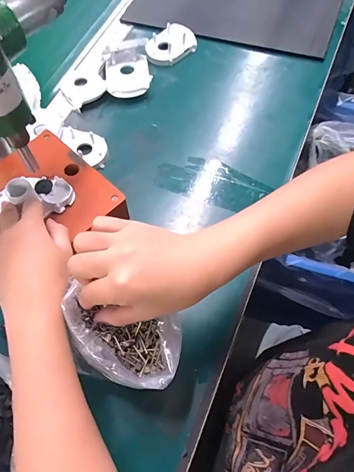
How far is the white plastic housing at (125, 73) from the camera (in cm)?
52.4
